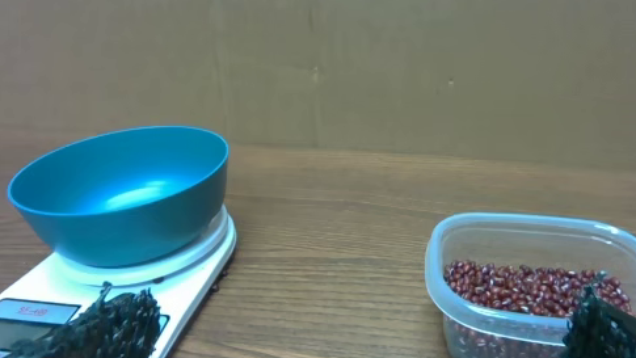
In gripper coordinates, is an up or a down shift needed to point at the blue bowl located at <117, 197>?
down
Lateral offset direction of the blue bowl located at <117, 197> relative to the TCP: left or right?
left
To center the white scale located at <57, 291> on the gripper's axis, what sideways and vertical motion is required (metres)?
0.246 metres left, then 0.162 metres down
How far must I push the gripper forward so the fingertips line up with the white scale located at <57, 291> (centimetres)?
roughly 18.7 centimetres
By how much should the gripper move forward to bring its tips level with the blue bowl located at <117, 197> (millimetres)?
roughly 293 millimetres
